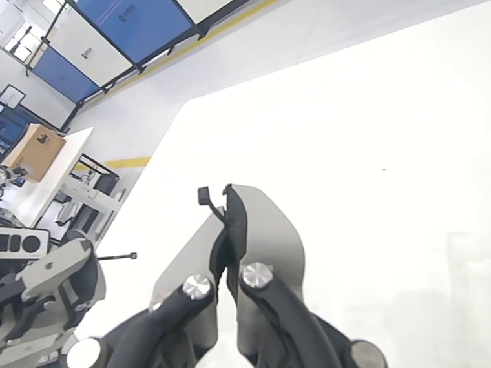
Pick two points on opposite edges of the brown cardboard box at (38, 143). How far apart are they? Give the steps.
Actual span ~ 29.5 cm
Edges: (23, 168), (49, 128)
Apparent span = sqrt((49 - 23)**2 + (168 - 128)**2) = 48 px
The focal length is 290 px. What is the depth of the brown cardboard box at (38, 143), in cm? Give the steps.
Depth = focal length * actual span / apparent span = 290 * 29.5 / 48 = 178.2 cm
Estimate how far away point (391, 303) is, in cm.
24.9
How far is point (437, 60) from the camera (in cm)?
33.2
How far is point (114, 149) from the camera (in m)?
3.116
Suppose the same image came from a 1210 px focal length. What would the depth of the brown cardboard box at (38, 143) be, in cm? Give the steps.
Depth = focal length * actual span / apparent span = 1210 * 29.5 / 48 = 743.6 cm
